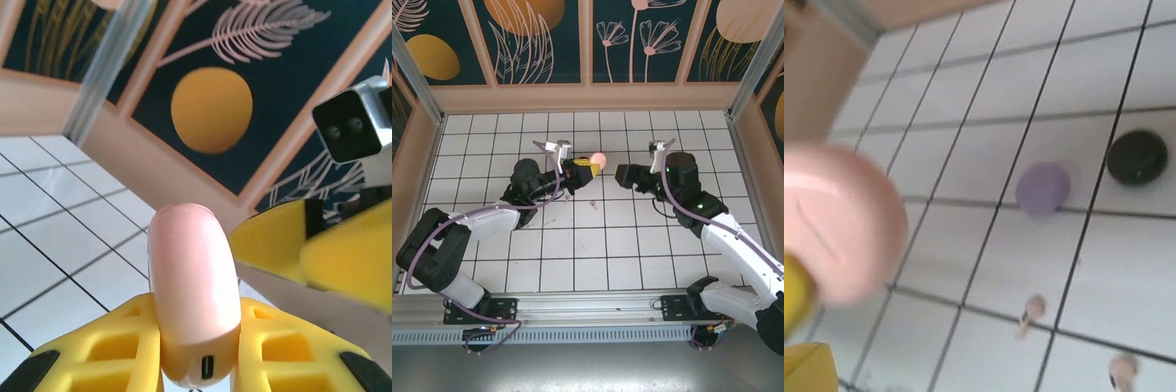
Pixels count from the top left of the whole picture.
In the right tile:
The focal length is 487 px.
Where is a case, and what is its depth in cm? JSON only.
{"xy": [820, 220], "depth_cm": 12.6}
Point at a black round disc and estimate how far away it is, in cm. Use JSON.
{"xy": [1136, 159], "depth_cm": 37.8}
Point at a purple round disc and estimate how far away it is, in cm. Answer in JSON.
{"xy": [1043, 188], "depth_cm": 42.0}
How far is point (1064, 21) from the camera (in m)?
0.550
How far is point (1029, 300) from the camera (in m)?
0.393
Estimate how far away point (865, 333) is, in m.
0.484
